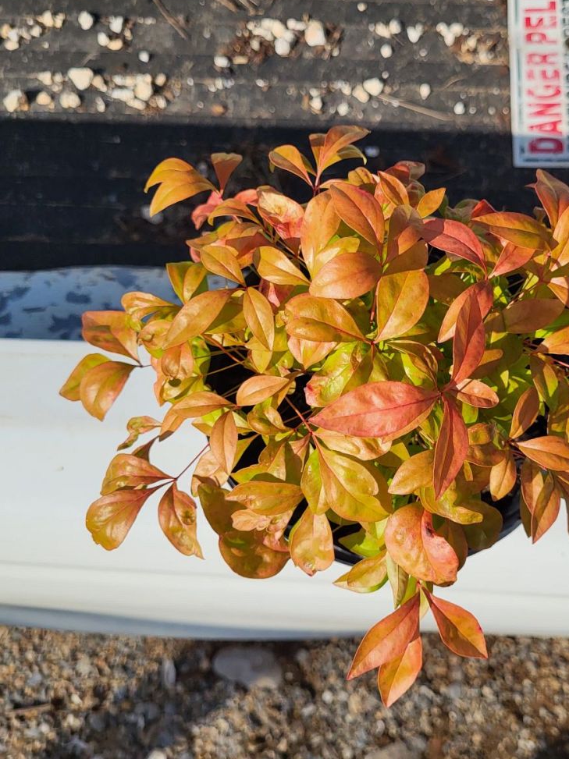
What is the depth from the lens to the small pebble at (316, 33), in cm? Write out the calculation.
Edges: (314, 20), (314, 47)
Actual span across the view: about 2.1 cm
Span in the image = 47 - 20 = 27 px
Focal length: about 840 px
Depth = focal length * actual span / span in the image = 840 * 2.1 / 27 = 65.3 cm
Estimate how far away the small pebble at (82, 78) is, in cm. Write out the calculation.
Edges: (67, 74), (94, 74)
Actual span across the view: about 2.0 cm
Span in the image = 94 - 67 = 27 px
Depth = focal length * actual span / span in the image = 840 * 2.0 / 27 = 62.2 cm
